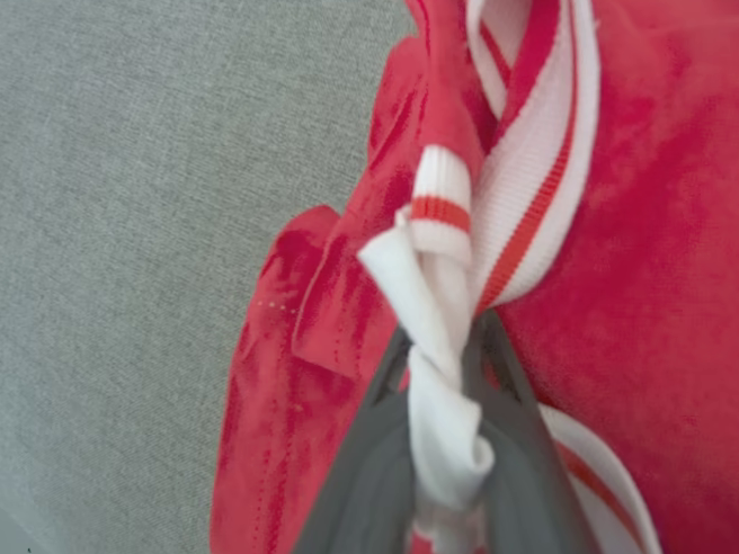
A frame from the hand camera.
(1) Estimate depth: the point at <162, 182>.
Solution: 20.0 centimetres
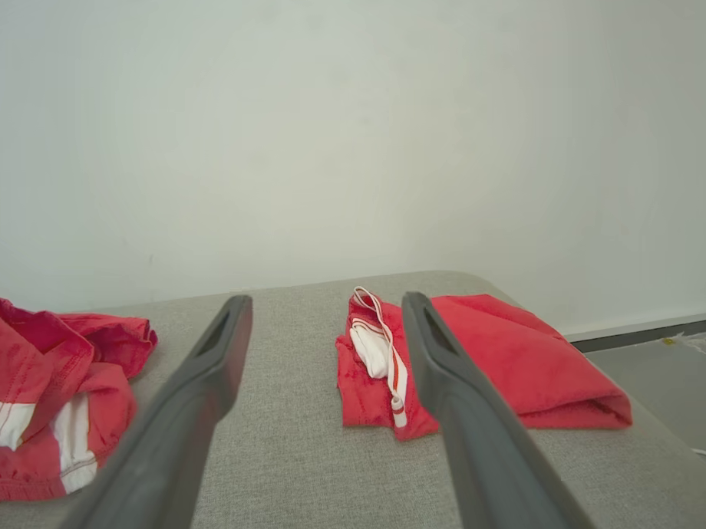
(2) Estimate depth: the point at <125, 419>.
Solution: 23.4 centimetres
